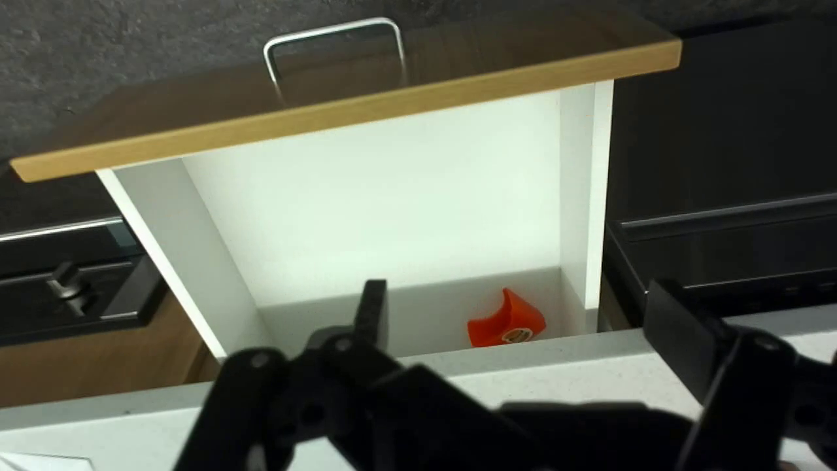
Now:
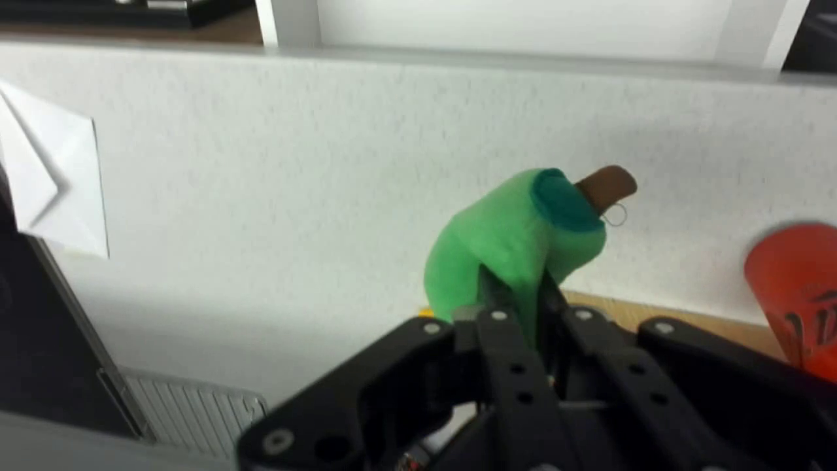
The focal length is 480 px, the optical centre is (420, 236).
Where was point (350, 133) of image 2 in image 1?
hidden
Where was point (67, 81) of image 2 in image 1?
[62, 442]
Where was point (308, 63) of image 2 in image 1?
hidden
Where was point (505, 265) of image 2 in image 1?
moved
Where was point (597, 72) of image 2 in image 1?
[471, 369]
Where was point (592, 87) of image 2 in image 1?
[469, 382]
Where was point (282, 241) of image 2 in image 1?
out of view
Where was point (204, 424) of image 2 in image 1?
out of view
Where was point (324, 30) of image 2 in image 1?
[256, 298]
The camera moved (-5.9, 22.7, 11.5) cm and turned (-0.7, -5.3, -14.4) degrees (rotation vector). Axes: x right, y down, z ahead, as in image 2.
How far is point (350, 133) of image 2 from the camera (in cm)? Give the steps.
Match in image 1: hidden, so can't triangulate
Depth ≈ 35.6 cm
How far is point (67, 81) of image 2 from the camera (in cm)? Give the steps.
Match in image 1: (62, 442)
Lens distortion: small
Corrected for the turn = (62, 442) rotated by (0.7, 5.3, 14.4) degrees = (92, 339)
Disparity in y = 339 - 81 = 258 px
Pixels from centre = 339 - 236 = 103 px
Depth = (focal length × move down - pixels from centre × move ahead) / disparity = (480 × 22.7 - 103 × 11.5) / 258 = (10896 - 1184.5) / 258 = 9711.5 / 258 = 37.6 cm
